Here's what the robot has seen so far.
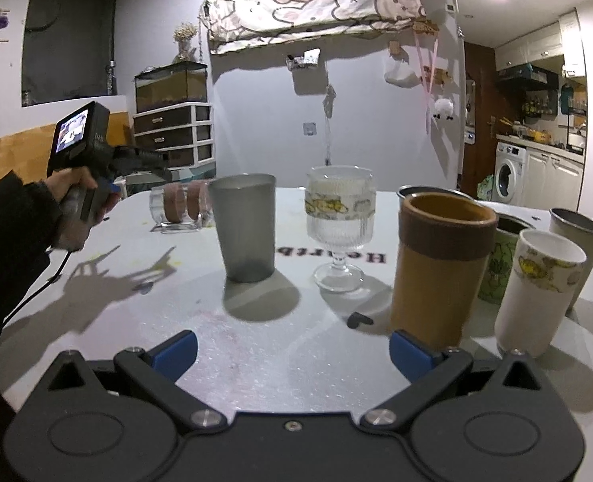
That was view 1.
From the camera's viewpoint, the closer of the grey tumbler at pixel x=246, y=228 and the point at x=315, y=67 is the grey tumbler at pixel x=246, y=228.
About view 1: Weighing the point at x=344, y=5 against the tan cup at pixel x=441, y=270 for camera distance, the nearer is the tan cup at pixel x=441, y=270.
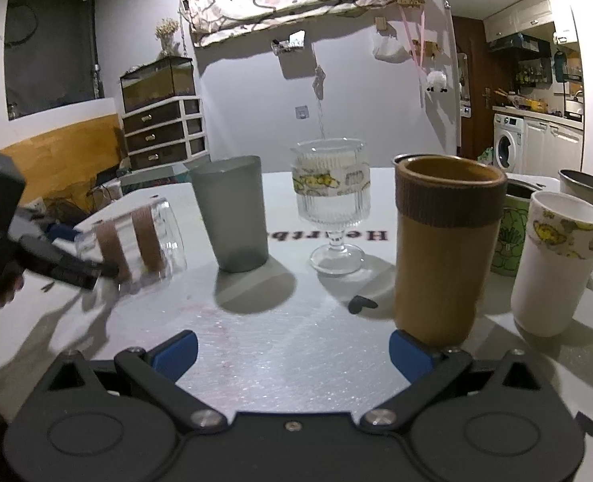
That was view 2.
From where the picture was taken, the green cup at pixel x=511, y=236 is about 8.8 inches away.
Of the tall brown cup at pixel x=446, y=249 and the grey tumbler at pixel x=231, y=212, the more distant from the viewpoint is the grey tumbler.
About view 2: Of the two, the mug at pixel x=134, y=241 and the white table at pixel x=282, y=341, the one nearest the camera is the white table.
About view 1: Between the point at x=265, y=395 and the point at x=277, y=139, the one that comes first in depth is the point at x=265, y=395.
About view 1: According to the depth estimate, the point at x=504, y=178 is 93.7 inches from the camera.
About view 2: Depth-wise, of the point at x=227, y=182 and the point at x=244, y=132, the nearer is the point at x=227, y=182.
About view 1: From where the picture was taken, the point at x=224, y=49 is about 43.3 inches away.
